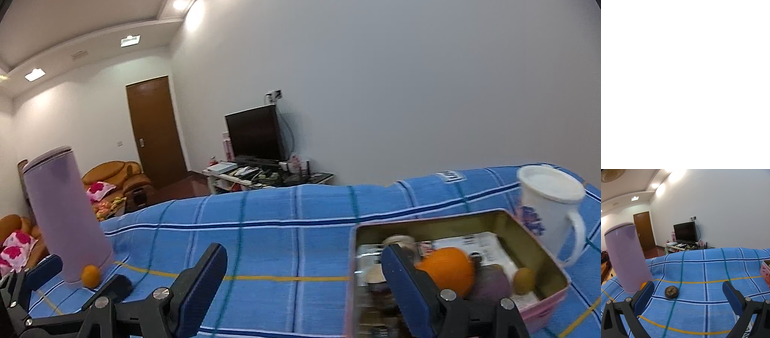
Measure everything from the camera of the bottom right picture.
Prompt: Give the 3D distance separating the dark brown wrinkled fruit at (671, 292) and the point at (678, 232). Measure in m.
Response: It comes to 1.989 metres.

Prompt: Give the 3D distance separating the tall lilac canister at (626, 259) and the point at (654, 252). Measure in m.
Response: It comes to 3.565 metres.

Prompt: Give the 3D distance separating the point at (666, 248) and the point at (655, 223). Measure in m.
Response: It comes to 1.889 metres.

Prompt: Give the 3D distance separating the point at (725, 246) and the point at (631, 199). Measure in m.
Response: It comes to 4.256 metres.

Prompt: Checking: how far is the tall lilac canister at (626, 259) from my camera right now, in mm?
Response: About 193 millimetres from the camera.

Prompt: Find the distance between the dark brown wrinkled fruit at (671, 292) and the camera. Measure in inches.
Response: Roughly 7.6 inches.

